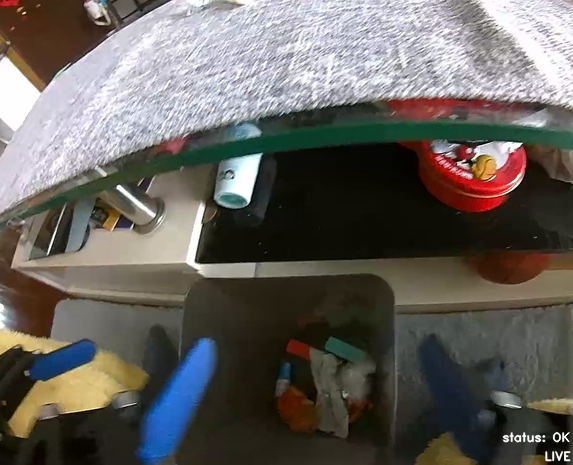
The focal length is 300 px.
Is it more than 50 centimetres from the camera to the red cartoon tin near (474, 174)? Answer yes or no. No.
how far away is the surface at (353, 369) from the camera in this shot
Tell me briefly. It's 20.3 centimetres away.
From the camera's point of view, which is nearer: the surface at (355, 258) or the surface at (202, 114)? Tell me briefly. The surface at (202, 114) is nearer.
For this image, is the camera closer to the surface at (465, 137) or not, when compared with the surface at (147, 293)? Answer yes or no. Yes.
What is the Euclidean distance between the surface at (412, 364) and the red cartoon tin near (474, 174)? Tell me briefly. Around 29.5 centimetres, point to point.
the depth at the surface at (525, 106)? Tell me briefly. Its depth is about 8.1 centimetres.
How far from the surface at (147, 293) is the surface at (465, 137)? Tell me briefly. Somewhere around 55.2 centimetres.
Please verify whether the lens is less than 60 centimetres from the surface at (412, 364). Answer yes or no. Yes.
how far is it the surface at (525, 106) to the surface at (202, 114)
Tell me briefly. That's roughly 13.9 centimetres.
